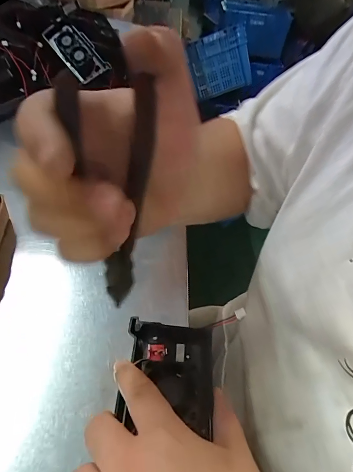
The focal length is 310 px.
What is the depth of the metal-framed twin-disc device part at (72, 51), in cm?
63.6
